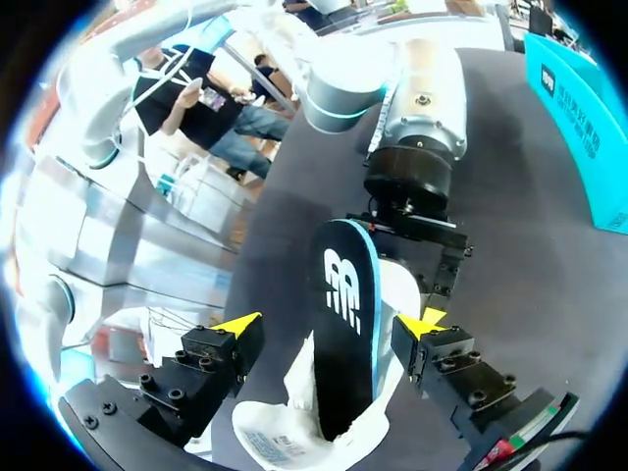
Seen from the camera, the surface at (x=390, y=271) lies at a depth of 15 centimetres.
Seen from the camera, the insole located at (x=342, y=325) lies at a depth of 14 centimetres.
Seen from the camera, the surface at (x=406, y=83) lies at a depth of 17 centimetres.
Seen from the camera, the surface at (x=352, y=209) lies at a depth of 30 centimetres.
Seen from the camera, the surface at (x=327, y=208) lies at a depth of 33 centimetres.
